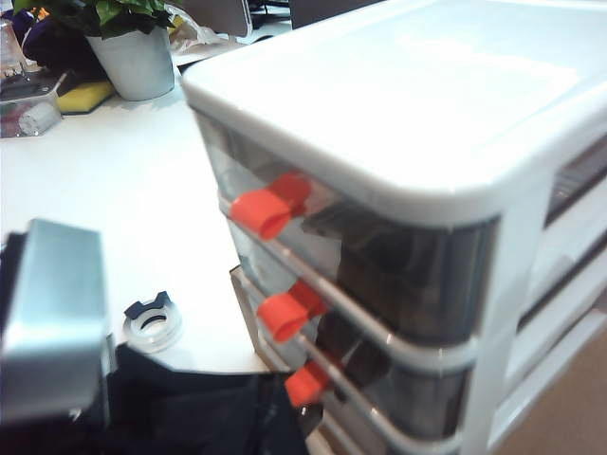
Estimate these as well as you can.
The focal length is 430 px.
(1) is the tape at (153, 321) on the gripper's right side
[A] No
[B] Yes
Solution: [A]
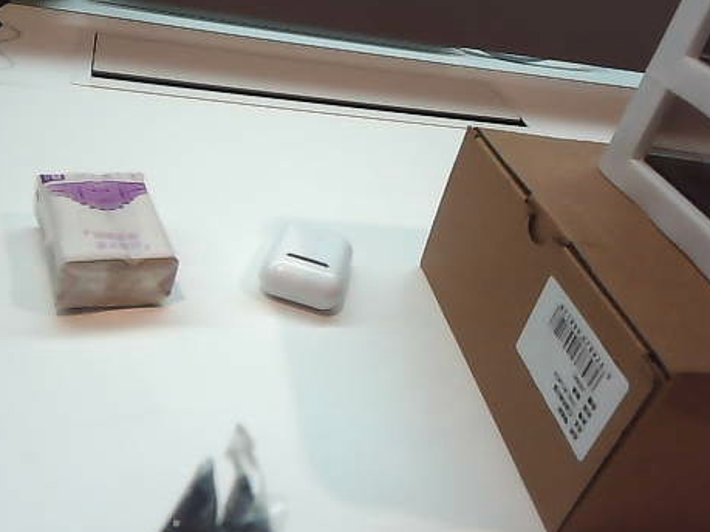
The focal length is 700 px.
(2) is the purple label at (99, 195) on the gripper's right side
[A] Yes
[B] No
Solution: [B]
